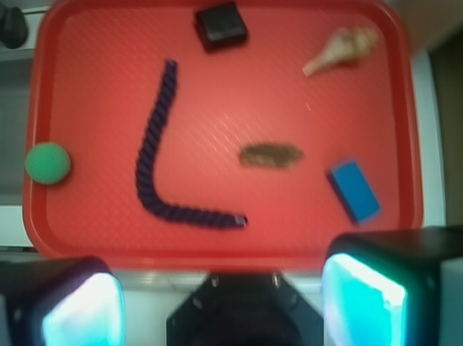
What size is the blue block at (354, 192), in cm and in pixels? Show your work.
Real span ≈ 5.8 cm
Edges: (340, 166), (369, 218)
Apparent span = √((369 − 340)² + (218 − 166)²) = 60 px
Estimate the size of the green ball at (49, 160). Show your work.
Real span ≈ 3.8 cm
Edges: (32, 178), (62, 148)
Apparent span = √((62 − 32)² + (178 − 148)²) = 42 px
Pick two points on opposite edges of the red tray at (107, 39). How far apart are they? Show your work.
Real span ≈ 38.6 cm
Edges: (29, 128), (416, 128)
Apparent span = 416 − 29 = 387 px
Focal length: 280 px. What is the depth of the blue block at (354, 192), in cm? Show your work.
Depth = focal length × real span ÷ apparent span = 280 × 5.8 ÷ 60 = 27.1 cm
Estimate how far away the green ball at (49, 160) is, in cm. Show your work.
Depth = focal length × real span ÷ apparent span = 280 × 3.8 ÷ 42 = 25.3 cm
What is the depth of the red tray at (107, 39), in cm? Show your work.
Depth = focal length × real span ÷ apparent span = 280 × 38.6 ÷ 387 = 27.9 cm
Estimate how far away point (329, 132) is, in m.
0.279
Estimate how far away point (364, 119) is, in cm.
28.1
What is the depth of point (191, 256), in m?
0.261
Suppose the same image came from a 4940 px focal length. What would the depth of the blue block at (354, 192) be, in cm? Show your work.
Depth = focal length × real span ÷ apparent span = 4940 × 5.8 ÷ 60 = 477.5 cm
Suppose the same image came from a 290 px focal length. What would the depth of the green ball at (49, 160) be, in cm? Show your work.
Depth = focal length × real span ÷ apparent span = 290 × 3.8 ÷ 42 = 26.2 cm
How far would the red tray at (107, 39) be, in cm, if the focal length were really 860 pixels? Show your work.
Depth = focal length × real span ÷ apparent span = 860 × 38.6 ÷ 387 = 85.8 cm
